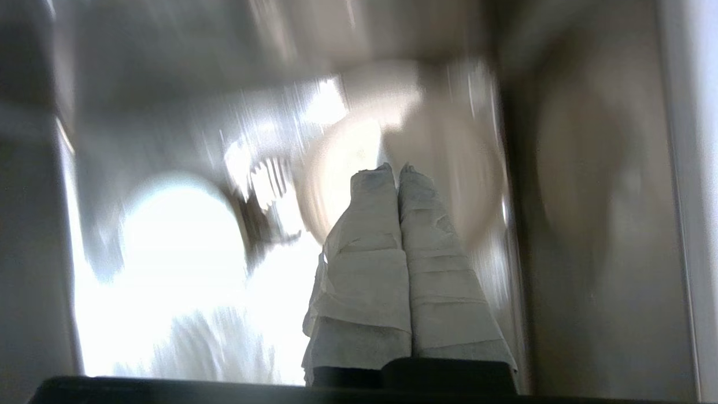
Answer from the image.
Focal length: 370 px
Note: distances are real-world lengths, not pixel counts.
Euclidean distance pixel [218, 344] to pixel [241, 150]	8.4 inches.
pixel [218, 344] camera distance	16.0 inches.
point-to-point distance pixel [503, 187]–pixel [225, 308]	12.4 inches.
depth of pixel [435, 138]	14.5 inches.
nearest pick (pixel [291, 92], pixel [625, 10])	Pixel [625, 10].
pixel [503, 187] depth estimate	13.8 inches.
